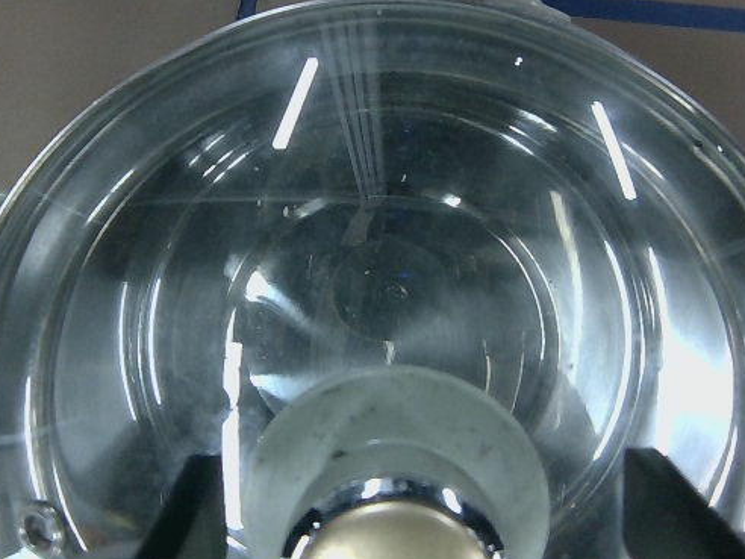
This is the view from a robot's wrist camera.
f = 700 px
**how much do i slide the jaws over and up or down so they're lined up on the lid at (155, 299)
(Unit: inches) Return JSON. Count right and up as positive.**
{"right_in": -3.2, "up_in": 0.9}

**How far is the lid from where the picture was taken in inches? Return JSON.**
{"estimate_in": 8.9}

